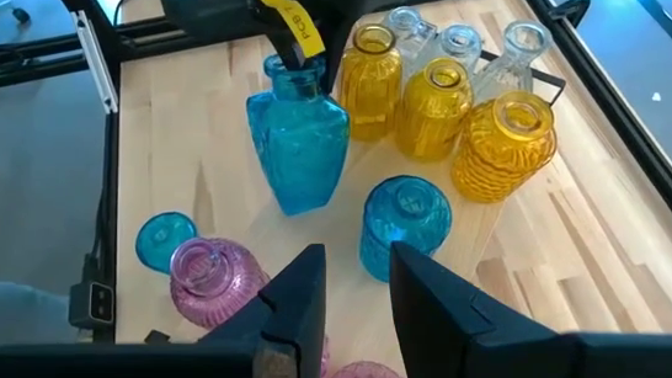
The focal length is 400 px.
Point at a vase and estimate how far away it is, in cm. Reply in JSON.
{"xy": [299, 122], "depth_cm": 29.0}
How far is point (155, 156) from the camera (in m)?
0.598
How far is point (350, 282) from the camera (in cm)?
35.0
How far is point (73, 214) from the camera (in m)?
1.496
